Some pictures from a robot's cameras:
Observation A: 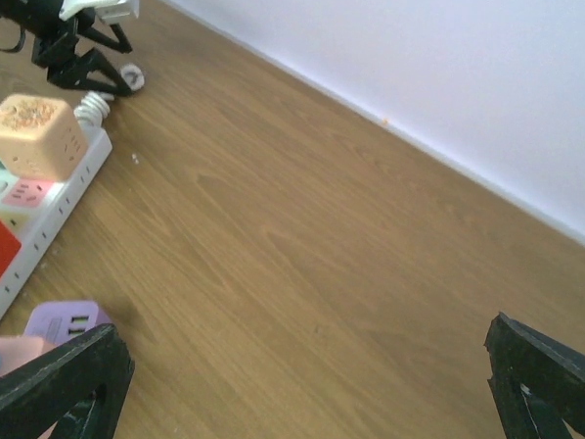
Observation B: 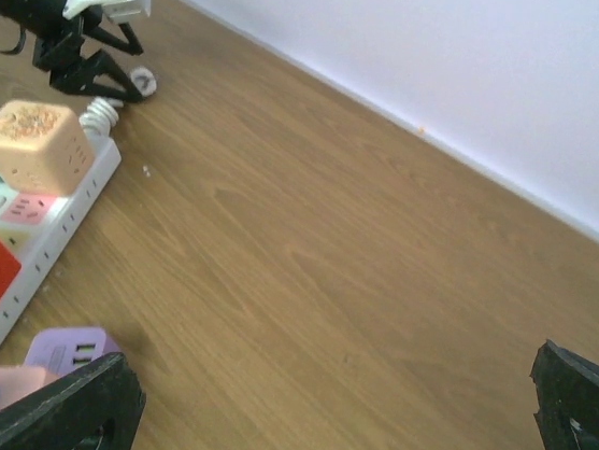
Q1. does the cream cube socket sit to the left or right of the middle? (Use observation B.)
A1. Left

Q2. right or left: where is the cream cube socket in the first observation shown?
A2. Left

